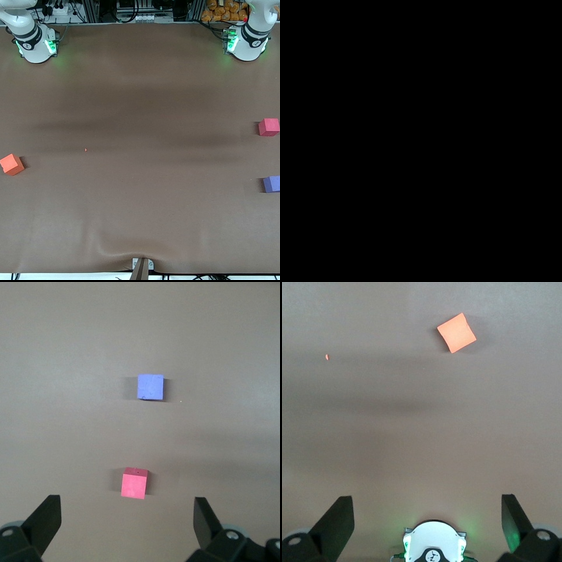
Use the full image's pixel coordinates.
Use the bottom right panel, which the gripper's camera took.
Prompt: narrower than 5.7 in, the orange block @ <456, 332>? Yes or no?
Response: Yes.

